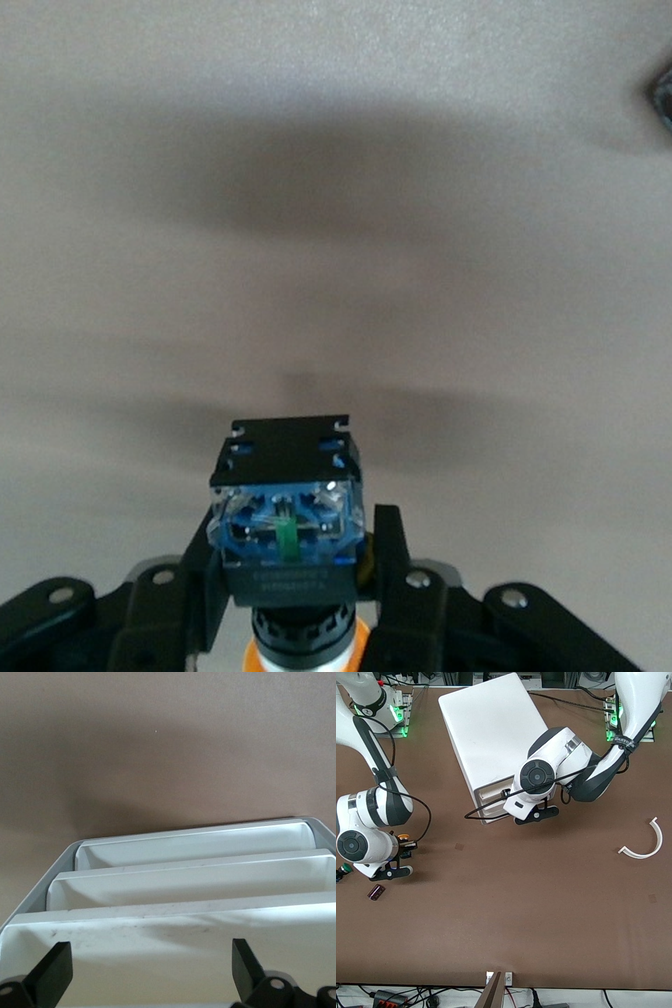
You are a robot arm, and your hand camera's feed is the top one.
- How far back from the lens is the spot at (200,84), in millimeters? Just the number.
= 153
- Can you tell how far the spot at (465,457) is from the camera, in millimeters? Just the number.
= 199
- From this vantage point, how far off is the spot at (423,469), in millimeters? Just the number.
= 201
